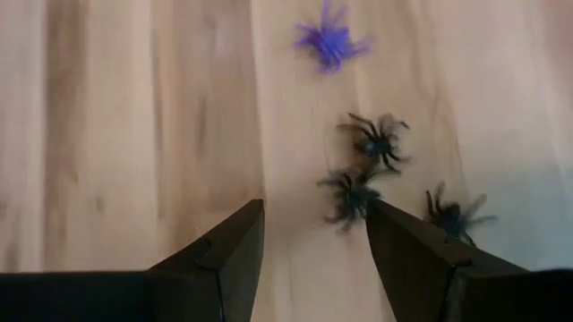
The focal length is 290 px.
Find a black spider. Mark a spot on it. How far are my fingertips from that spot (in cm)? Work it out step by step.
Where the fingertips would meet: pixel (320, 210), depth ≈ 10.9 cm
Black spider: pixel (374, 147), depth ≈ 12.5 cm
Ahead = object depth - fingertip depth = 12.5 - 10.9 = 1.6 cm
Right of the fingertips ≈ 2.5 cm
Down from the fingertips ≈ -2.4 cm
Straight-line distance = √(ahead² + right² + down²) = √(1.6² + 2.5² + (-2.4)²) = 3.8 cm
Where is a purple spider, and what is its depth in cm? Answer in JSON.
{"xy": [329, 40], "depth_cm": 13.0}
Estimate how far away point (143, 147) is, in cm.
11.9
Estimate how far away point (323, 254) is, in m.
0.119
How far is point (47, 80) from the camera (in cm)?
11.9
